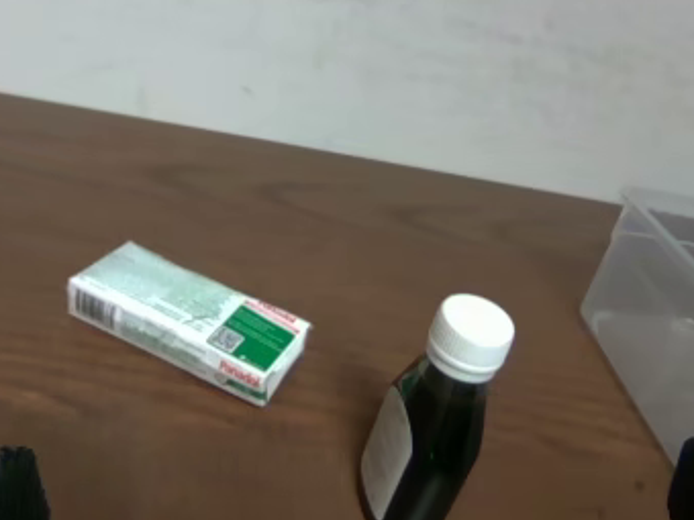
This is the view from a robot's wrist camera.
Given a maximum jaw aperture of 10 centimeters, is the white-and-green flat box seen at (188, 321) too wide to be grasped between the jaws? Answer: No.
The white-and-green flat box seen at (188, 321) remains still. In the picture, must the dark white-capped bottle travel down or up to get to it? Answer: Up.
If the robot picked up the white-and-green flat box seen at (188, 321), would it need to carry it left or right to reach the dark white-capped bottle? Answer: Right.
